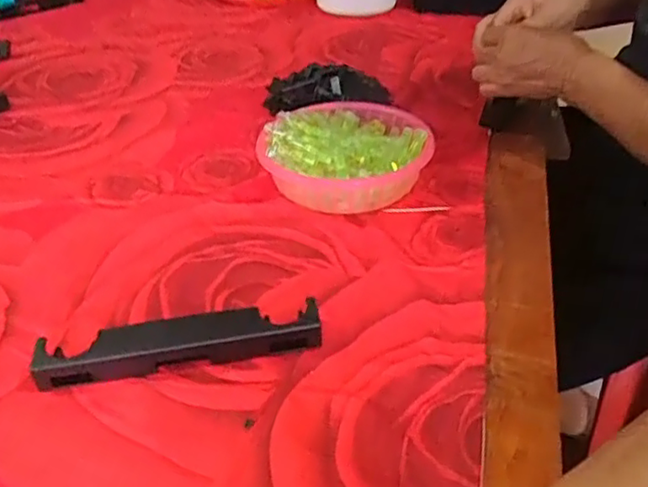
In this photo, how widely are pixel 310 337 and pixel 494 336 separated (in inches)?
5.49

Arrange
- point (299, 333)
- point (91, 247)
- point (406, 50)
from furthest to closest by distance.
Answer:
point (406, 50), point (91, 247), point (299, 333)

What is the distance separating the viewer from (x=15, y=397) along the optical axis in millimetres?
428

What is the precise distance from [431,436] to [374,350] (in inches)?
3.04

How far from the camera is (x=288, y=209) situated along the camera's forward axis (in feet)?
1.968

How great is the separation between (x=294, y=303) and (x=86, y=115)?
436mm

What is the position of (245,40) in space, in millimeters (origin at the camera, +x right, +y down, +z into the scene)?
(-119, -308, 957)

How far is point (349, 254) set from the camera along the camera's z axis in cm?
54.1

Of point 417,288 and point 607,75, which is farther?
point 607,75

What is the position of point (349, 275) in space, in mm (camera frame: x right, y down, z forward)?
(21, 27, 523)

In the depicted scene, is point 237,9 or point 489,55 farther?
point 237,9

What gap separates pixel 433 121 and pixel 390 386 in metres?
0.420

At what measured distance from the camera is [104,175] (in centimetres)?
64.6

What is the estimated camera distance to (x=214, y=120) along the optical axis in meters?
0.746

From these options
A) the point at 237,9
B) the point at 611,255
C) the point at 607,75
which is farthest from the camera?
the point at 237,9

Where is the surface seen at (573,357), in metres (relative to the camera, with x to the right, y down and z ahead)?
(0.271, 0.124, 0.690)

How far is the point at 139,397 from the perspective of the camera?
1.402 ft

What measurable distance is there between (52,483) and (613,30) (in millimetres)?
846

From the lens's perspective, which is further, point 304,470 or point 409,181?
point 409,181

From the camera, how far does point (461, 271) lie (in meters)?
0.527

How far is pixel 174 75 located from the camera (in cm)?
87.8

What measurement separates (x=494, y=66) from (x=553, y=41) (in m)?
0.064

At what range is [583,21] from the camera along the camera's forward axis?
0.824 metres
